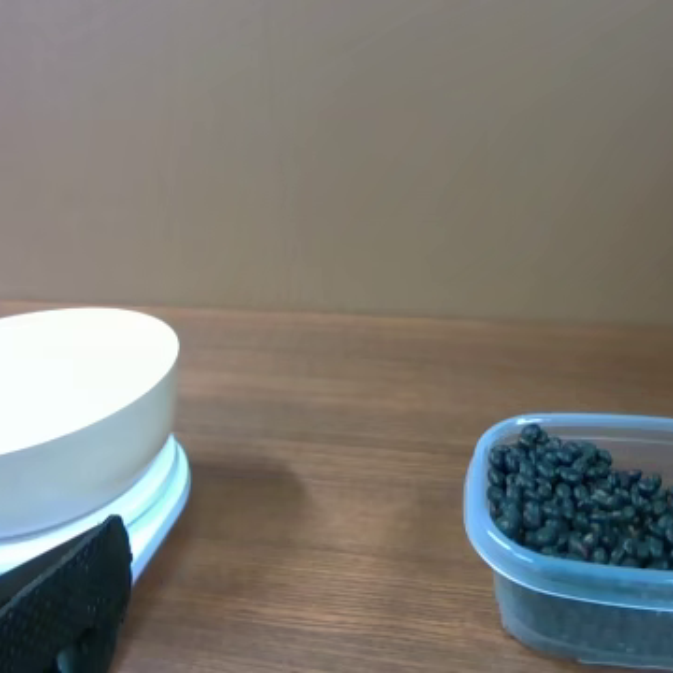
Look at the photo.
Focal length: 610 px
Lining my fingers up with the white bowl at <2, 423> takes a sideways move of 0.263 meters to the left.
The fingertips would come level with the white bowl at <2, 423> after a forward move of 0.242 meters.
